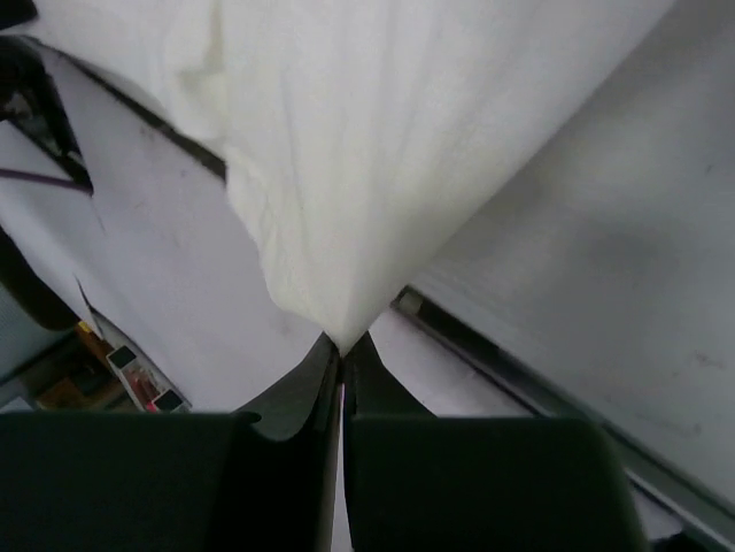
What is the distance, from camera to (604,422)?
149 millimetres

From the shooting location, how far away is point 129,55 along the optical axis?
6.96 inches

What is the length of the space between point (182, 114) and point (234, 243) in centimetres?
7.8

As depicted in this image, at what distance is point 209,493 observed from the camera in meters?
0.03

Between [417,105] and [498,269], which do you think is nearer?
[417,105]

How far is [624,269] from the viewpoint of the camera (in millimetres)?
114

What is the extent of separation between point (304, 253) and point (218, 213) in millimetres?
102

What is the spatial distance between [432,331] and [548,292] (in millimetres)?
56

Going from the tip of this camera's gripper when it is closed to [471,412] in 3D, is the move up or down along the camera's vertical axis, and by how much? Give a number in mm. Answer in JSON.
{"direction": "down", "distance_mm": 37}

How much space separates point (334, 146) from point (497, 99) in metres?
0.05

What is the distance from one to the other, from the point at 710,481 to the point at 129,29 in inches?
9.94

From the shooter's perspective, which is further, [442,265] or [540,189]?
[442,265]

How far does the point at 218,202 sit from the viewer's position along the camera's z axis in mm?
221

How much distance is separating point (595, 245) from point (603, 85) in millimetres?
40

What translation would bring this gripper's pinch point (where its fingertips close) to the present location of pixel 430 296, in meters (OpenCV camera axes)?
(0.029, -0.012, 0.018)

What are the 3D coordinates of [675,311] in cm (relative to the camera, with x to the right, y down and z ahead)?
(7.7, 0.7, 11.2)

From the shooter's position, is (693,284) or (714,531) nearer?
(693,284)

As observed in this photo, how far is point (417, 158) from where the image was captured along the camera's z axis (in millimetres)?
118

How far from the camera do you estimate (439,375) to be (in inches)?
7.36

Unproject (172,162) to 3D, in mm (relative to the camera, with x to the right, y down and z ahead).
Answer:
(-100, -61, 228)

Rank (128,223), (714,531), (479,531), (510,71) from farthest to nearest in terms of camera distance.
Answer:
(128,223), (714,531), (510,71), (479,531)

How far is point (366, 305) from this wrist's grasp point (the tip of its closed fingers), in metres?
0.02

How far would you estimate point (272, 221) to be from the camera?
0.518ft

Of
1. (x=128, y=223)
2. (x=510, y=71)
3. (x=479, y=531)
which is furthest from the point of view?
(x=128, y=223)

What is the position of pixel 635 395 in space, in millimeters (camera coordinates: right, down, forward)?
(81, 34, 135)

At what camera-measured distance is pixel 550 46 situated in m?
0.09

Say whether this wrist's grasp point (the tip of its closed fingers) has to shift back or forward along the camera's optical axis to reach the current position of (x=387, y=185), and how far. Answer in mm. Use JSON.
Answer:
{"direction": "back", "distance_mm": 24}
